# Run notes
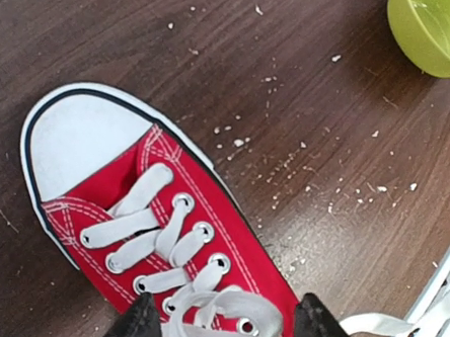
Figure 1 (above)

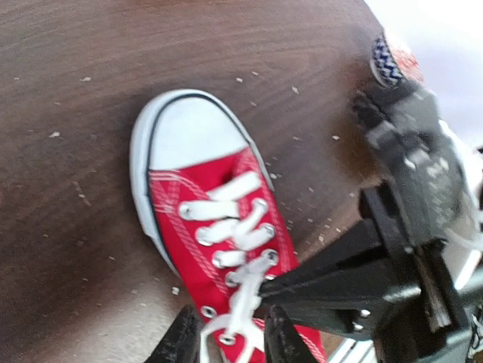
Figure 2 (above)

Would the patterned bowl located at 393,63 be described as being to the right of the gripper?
Yep.
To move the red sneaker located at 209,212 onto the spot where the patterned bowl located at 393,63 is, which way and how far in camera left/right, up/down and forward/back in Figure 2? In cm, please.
Right 23.7 cm, up 17.4 cm, forward 16.4 cm.
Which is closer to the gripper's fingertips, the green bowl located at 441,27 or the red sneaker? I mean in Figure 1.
The red sneaker.
